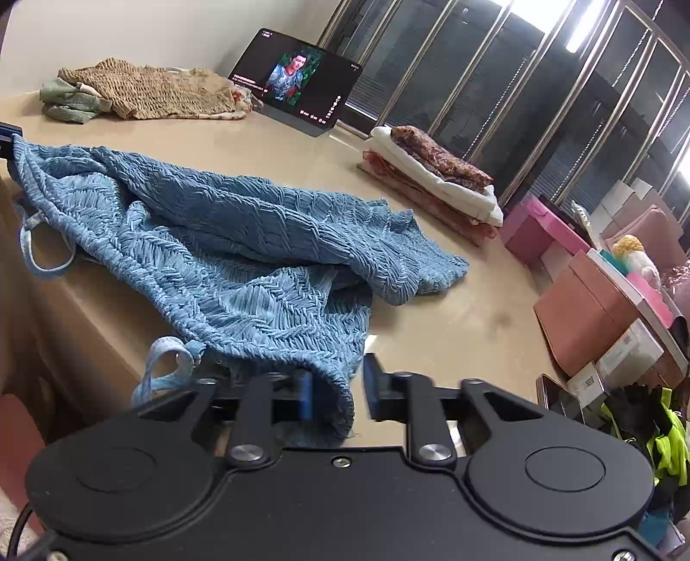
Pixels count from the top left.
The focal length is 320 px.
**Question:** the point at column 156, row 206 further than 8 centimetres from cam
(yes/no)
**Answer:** Yes

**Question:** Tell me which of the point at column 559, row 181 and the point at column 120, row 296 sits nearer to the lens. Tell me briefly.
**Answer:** Going with the point at column 120, row 296.

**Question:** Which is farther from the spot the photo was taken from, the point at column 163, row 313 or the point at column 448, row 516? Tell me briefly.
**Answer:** The point at column 163, row 313 is more distant.

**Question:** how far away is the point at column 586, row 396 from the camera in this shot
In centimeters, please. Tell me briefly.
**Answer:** Around 27.5 centimetres.

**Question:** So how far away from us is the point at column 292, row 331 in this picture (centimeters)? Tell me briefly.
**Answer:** Looks like 16.6 centimetres.

